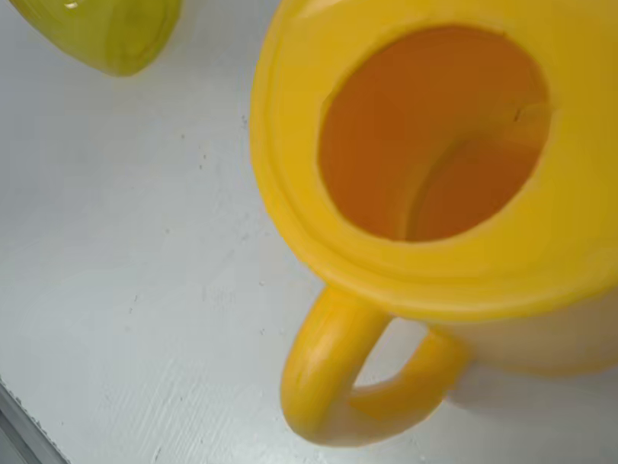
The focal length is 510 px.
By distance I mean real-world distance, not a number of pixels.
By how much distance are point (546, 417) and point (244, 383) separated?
11.1cm

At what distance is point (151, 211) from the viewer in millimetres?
277

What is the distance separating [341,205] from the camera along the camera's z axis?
0.11 meters

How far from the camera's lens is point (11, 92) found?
36.8cm

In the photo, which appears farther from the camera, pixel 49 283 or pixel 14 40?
pixel 14 40

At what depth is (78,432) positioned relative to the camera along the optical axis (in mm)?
259

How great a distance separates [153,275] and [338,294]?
0.18 m

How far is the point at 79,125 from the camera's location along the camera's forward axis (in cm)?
32.2

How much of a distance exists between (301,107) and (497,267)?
0.05 metres

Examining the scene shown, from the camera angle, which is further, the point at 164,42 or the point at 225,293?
the point at 164,42

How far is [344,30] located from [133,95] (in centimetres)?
23.2

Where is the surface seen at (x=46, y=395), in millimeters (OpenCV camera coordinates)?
(-154, 91, 273)

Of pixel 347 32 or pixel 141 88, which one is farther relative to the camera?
pixel 141 88

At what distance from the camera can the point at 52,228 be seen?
30.7cm

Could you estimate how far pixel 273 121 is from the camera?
4.37 inches

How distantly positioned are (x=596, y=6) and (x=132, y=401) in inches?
9.28

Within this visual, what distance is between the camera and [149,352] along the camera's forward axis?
25.3 cm

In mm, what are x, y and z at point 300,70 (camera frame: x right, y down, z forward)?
(-3, -31, 111)

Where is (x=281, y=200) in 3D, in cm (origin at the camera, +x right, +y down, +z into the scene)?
(-0.6, -0.6, 10.8)

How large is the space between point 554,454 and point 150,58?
266mm

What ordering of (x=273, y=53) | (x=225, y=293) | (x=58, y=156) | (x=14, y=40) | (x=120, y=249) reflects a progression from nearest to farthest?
(x=273, y=53) → (x=225, y=293) → (x=120, y=249) → (x=58, y=156) → (x=14, y=40)

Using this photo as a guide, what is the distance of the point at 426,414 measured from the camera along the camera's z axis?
0.17 meters

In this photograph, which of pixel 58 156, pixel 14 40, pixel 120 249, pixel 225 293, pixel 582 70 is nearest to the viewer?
pixel 582 70
